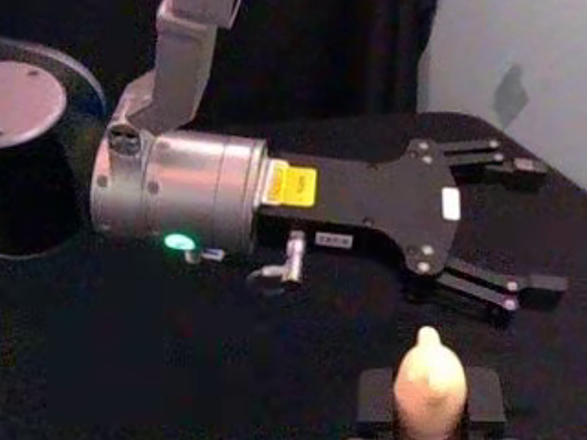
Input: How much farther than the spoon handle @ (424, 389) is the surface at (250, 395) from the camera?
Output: Approximately 0.285 m
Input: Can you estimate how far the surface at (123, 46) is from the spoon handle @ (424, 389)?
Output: Approximately 0.847 m
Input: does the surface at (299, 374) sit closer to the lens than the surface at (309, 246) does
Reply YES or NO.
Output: NO
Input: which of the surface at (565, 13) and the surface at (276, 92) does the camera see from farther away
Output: The surface at (276, 92)
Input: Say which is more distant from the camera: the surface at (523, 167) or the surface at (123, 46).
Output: The surface at (123, 46)
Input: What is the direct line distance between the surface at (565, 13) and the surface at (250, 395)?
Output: Approximately 0.480 m
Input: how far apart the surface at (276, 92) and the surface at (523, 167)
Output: Approximately 0.652 m
